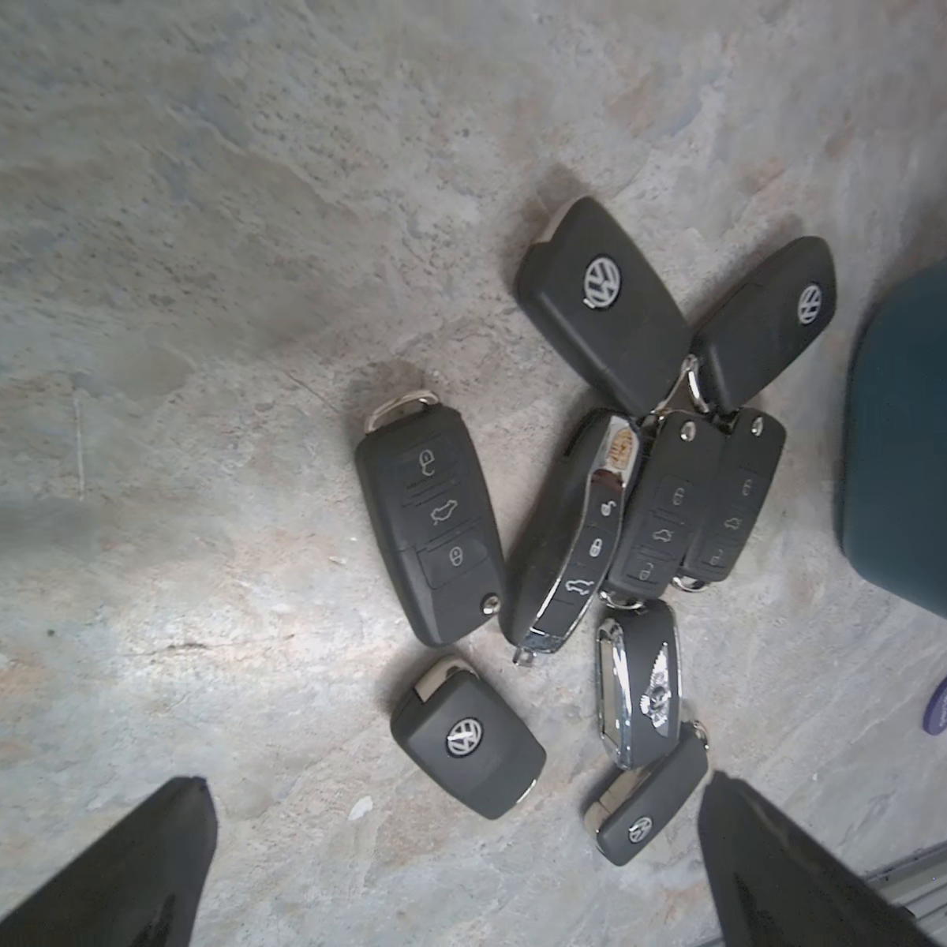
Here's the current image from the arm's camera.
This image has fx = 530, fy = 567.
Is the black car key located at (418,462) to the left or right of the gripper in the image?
Left
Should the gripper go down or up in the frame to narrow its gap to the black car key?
Up
